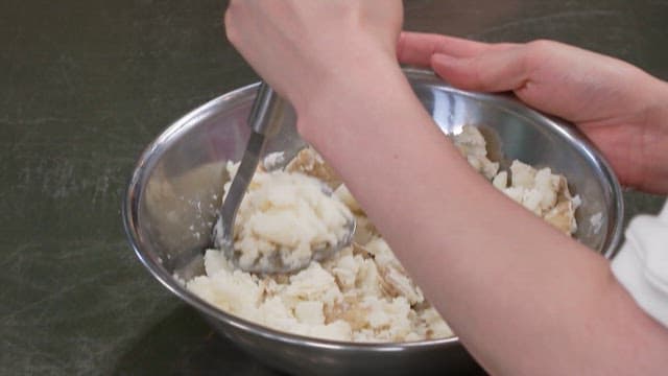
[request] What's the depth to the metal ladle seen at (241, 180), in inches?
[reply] 33.7 in
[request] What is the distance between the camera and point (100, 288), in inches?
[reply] 35.3 in
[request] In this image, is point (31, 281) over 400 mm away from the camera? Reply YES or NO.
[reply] YES
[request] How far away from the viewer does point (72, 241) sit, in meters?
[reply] 0.927 m
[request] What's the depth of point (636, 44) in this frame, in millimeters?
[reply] 1112 mm
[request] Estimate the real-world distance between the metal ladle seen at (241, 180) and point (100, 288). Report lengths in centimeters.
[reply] 11.8 cm
